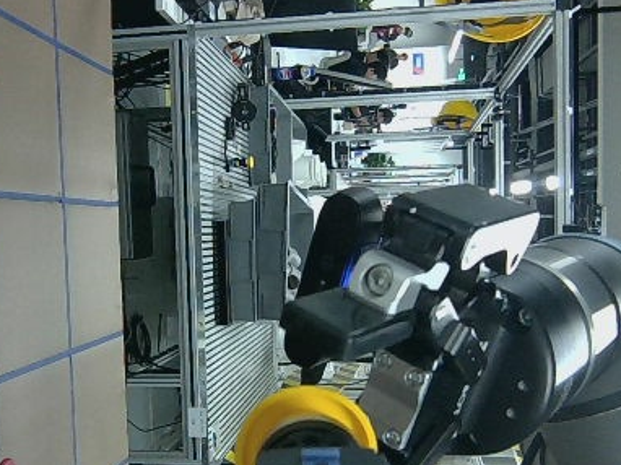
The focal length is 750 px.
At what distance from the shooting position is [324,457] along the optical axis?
161mm

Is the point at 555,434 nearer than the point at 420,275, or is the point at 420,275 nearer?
the point at 420,275

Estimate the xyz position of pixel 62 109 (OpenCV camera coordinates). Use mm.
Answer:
(-384, -190, 1163)

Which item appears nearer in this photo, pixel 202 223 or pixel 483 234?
pixel 483 234

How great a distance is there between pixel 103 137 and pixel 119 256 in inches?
8.57

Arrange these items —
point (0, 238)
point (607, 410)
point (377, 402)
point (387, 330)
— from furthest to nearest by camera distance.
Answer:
1. point (0, 238)
2. point (607, 410)
3. point (377, 402)
4. point (387, 330)

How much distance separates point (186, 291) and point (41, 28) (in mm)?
973

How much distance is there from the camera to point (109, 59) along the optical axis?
136.5cm

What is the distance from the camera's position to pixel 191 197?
1.973 m

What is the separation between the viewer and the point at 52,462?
1081 millimetres

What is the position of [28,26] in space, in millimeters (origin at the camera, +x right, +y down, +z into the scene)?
(-397, -290, 1063)

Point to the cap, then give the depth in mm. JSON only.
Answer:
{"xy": [306, 430], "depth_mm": 190}

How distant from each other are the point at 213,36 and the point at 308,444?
1.951 m

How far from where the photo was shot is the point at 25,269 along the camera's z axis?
102.2cm

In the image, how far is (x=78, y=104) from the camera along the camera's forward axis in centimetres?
122.6

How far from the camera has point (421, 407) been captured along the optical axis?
0.246 metres

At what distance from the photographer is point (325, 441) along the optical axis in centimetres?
18.6

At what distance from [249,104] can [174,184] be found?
0.601 m
